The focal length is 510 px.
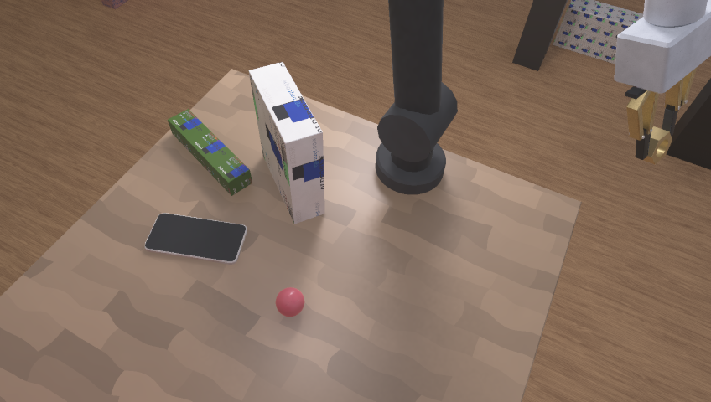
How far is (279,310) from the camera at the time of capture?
74.9 cm

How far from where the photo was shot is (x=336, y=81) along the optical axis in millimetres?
2451

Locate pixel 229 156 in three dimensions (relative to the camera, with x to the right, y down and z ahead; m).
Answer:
(-0.221, -0.079, 0.904)

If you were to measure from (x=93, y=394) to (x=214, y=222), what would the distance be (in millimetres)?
303

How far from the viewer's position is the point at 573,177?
2143 millimetres

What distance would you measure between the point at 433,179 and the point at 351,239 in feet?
0.586

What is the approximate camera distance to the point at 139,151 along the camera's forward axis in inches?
84.82

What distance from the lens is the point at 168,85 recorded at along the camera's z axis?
2397mm

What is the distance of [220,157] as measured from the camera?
902 mm

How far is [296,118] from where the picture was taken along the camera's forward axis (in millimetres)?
737

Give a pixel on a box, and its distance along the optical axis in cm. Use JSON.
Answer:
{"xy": [210, 152], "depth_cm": 90.8}

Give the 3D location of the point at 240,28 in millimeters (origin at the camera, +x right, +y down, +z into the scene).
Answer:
(-599, -899, 2674)

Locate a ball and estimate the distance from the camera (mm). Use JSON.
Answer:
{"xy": [290, 301], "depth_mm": 741}

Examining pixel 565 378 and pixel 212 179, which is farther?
pixel 565 378

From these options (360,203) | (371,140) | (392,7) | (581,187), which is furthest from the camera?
(581,187)

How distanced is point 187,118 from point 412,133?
43.2 centimetres

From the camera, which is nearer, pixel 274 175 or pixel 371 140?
pixel 274 175

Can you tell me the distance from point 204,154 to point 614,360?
4.883 ft

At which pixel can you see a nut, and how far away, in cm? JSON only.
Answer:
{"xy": [658, 145], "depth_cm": 64.1}

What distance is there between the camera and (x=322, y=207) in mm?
866
